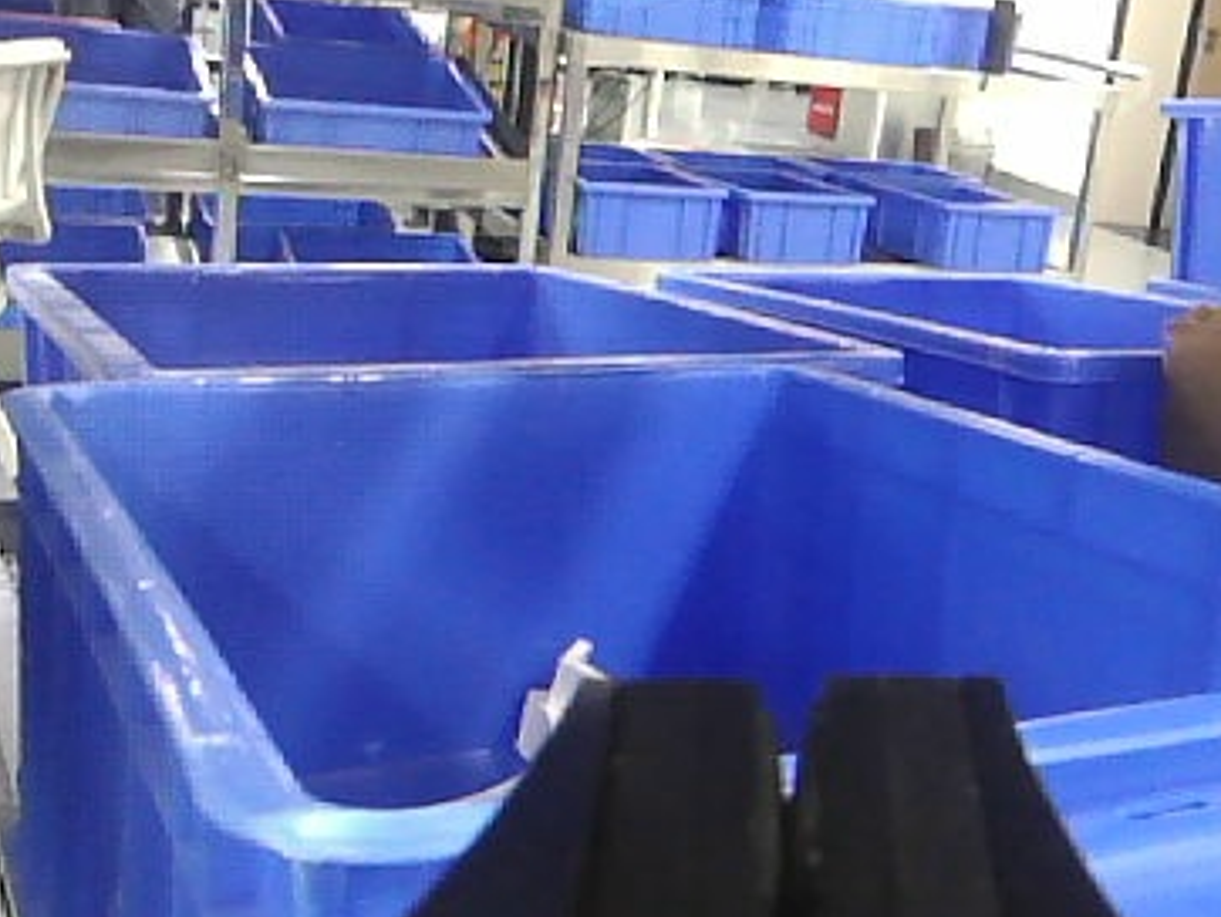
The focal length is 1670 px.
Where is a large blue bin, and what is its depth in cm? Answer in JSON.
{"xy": [163, 318], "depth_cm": 100.5}
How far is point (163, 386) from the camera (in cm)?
60.6
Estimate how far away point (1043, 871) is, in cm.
9.7
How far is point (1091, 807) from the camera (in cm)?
30.1
